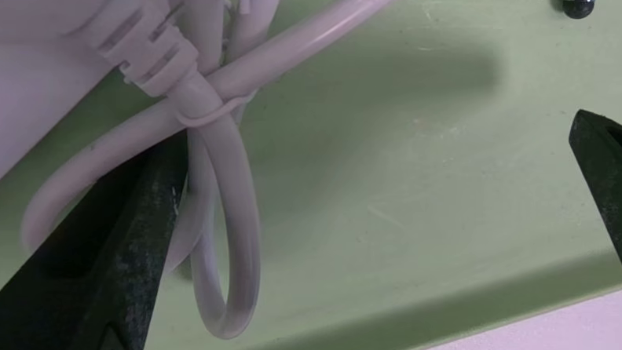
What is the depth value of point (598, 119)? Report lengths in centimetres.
11.1 cm
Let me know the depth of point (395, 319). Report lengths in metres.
0.167 m
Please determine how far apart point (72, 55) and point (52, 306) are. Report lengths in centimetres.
5.9 cm
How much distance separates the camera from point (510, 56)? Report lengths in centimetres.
13.7 cm
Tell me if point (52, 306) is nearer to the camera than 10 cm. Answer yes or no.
yes
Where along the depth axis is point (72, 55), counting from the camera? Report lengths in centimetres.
10.9 cm
